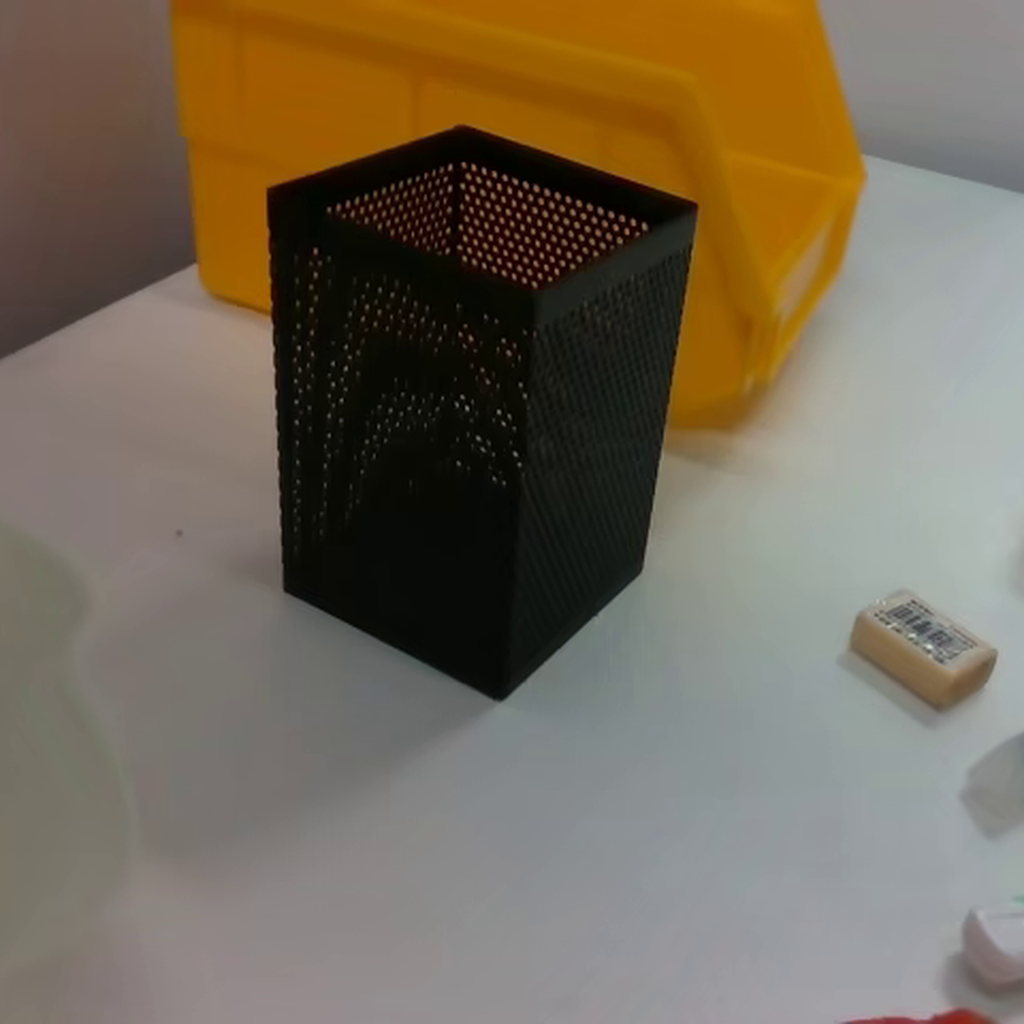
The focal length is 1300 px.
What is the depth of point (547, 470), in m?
0.29
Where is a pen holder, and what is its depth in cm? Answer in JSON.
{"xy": [481, 289], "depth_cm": 26.2}
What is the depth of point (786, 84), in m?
0.48
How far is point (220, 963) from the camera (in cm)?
24.9
